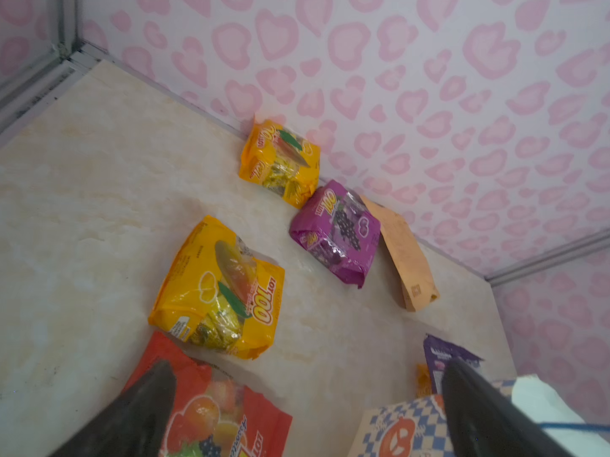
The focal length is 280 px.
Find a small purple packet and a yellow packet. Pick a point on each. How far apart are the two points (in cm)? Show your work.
Small purple packet: at (335, 229), depth: about 51.2 cm
Yellow packet: at (217, 305), depth: about 33.0 cm
Gap across the image: about 17.2 cm
Depth gap = 51.2 - 33.0 = 18.2 cm
Distance = sqrt(gap across the image^2 + depth gap^2) = sqrt(17.2^2 + 18.2^2) = 25.0 cm
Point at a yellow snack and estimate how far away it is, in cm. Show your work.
Location: (279, 157)
Opposite edges: (246, 143), (317, 181)
Size in the image = sqrt((317 - 246)^2 + (181 - 143)^2) = 81 px
True size: about 14.9 cm
Depth = focal length * true size / size in the image = 280 * 14.9 / 81 = 51.5 cm
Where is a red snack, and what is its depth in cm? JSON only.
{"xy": [229, 428], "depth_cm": 29.3}
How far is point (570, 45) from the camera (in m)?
0.444
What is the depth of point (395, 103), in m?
0.536
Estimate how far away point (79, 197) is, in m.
0.366
